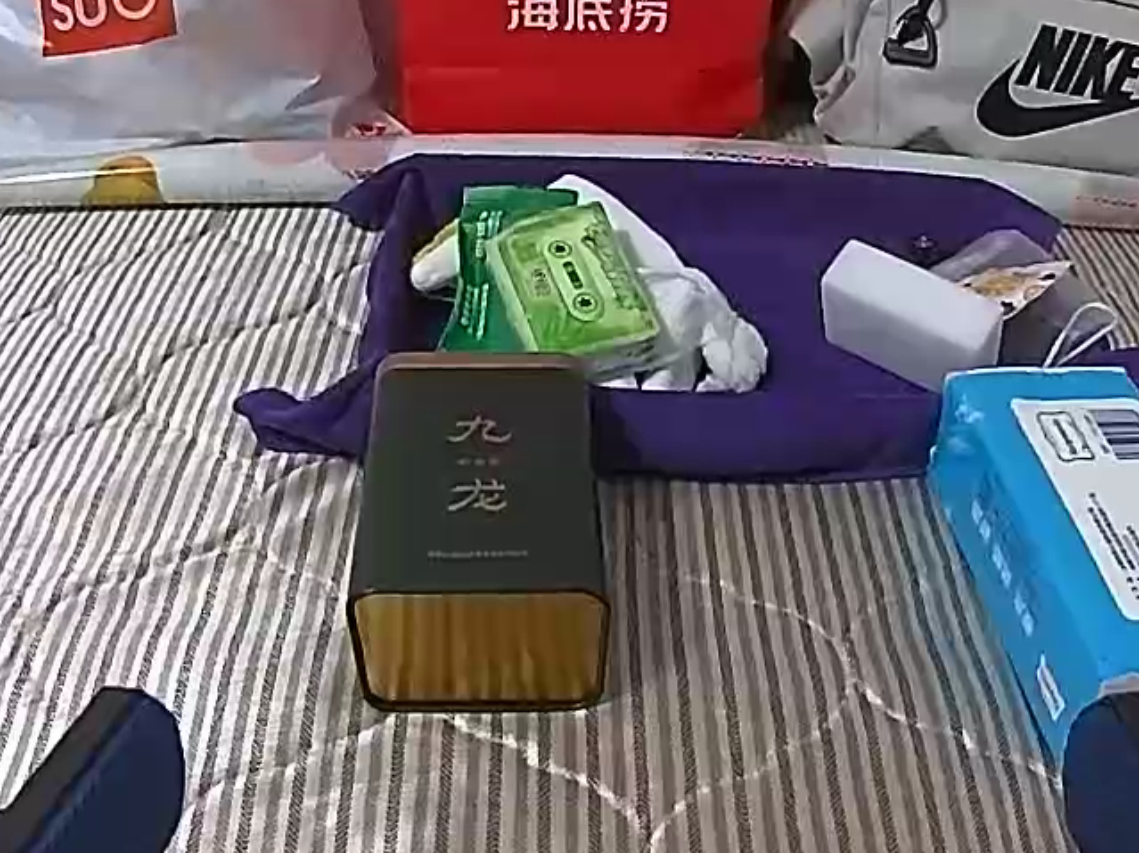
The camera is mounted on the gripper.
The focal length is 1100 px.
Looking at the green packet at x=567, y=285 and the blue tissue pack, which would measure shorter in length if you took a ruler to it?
green packet
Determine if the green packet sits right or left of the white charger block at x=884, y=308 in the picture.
left
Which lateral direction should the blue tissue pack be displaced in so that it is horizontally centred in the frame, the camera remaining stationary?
left
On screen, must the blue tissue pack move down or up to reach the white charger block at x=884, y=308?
up
